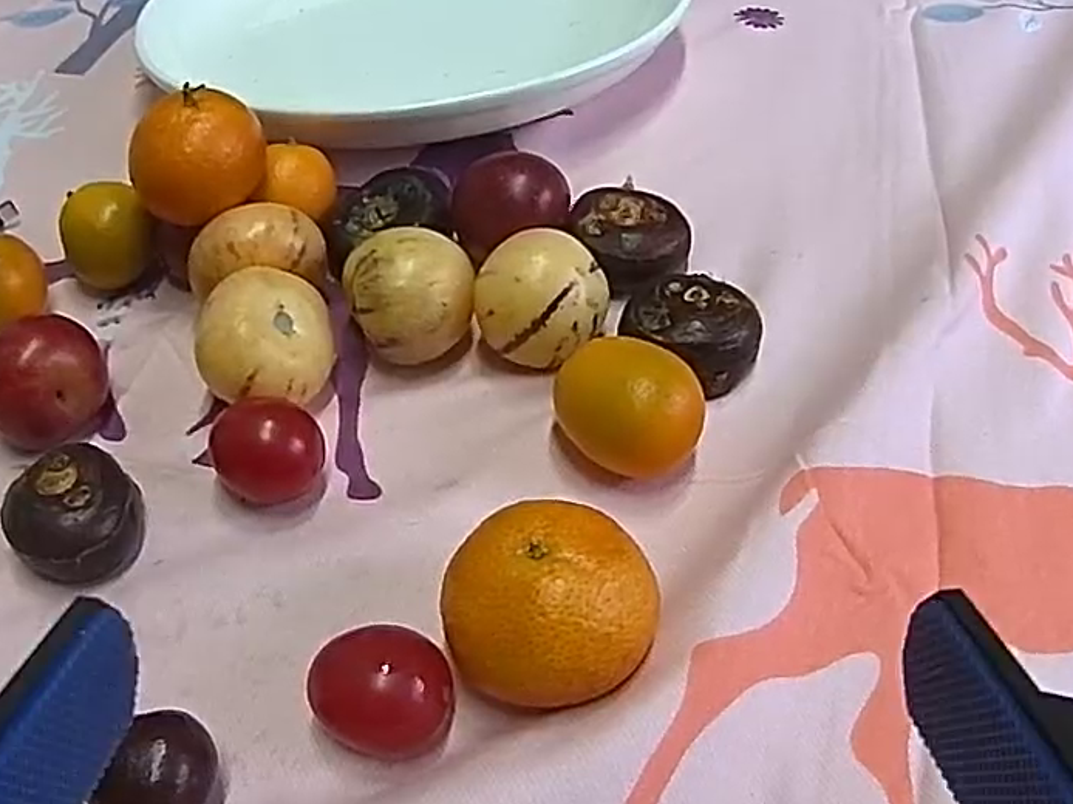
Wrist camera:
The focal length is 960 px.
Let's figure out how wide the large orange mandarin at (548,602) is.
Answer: 0.05 meters
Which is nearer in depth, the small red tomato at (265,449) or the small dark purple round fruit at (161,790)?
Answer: the small dark purple round fruit
